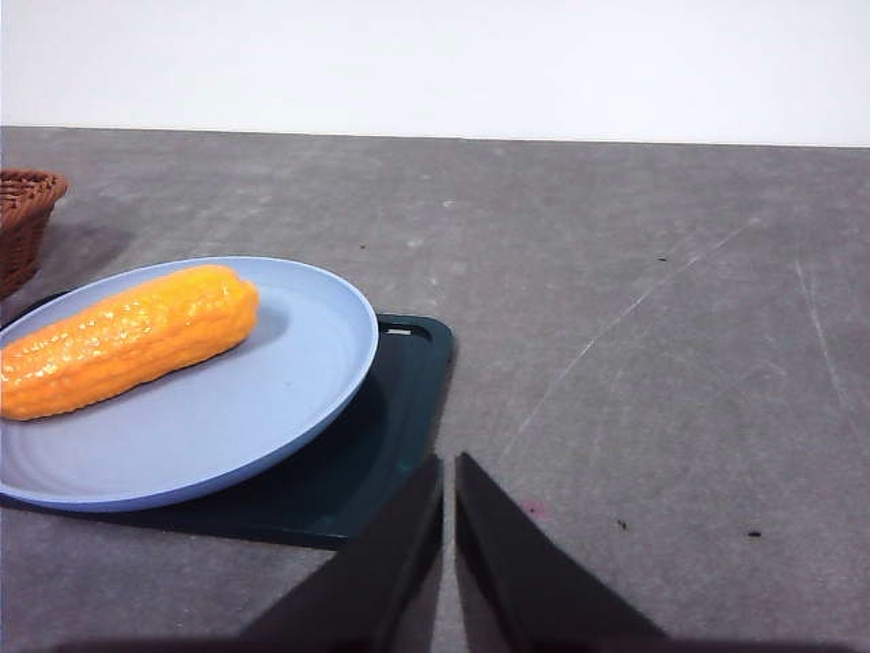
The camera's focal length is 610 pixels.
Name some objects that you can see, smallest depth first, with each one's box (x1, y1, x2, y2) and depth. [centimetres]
1. black tray: [0, 314, 453, 550]; 26.5 cm
2. light blue plate: [0, 257, 378, 512]; 29.8 cm
3. yellow corn cob: [0, 264, 258, 420]; 31.0 cm
4. brown wicker basket: [0, 169, 68, 299]; 42.8 cm

